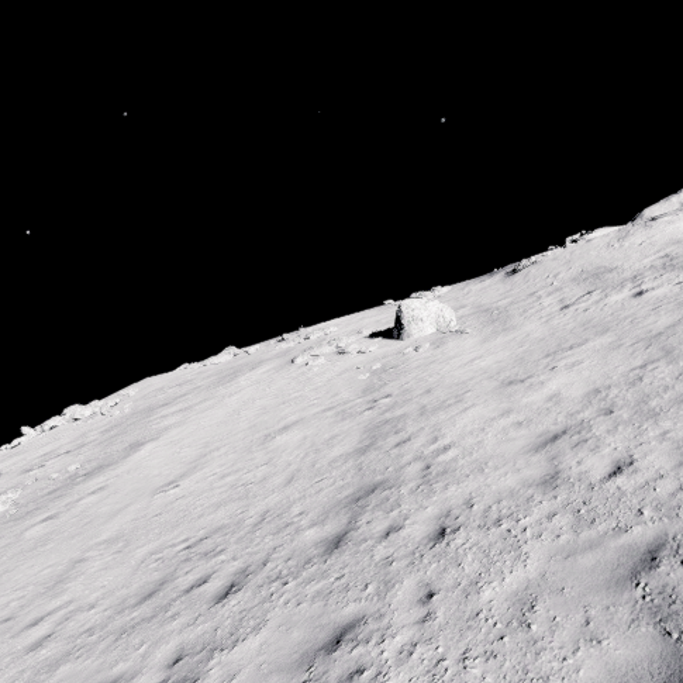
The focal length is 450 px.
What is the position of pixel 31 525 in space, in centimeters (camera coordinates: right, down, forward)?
(-1064, 635, 1648)

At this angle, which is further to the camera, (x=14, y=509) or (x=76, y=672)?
(x=14, y=509)

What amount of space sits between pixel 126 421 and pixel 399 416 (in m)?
18.2

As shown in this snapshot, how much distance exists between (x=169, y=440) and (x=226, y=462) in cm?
587

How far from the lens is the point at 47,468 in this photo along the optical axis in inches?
893

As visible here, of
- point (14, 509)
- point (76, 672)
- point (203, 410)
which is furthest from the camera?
point (203, 410)

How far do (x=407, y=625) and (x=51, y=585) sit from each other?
1019 centimetres

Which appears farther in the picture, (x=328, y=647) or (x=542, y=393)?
(x=542, y=393)

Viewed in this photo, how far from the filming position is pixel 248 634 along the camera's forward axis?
284 inches

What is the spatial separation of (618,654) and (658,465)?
3638 mm

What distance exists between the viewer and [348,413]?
16371 mm

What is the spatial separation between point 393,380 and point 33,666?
13.0 m

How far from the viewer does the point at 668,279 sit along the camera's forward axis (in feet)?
60.9

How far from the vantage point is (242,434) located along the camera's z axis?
18.0 metres

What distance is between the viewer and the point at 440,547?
289 inches

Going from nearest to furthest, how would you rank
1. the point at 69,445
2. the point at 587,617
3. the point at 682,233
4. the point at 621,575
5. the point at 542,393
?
the point at 587,617 → the point at 621,575 → the point at 542,393 → the point at 69,445 → the point at 682,233

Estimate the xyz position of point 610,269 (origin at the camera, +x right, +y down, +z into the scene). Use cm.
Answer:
(1585, -420, 2551)

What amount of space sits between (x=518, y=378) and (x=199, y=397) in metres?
18.2

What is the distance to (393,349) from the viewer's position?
23294 millimetres

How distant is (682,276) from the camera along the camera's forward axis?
18.2m

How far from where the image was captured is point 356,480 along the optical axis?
11.1 m

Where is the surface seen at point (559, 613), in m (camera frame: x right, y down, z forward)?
(2.51, 3.11, 5.18)

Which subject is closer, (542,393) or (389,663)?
(389,663)
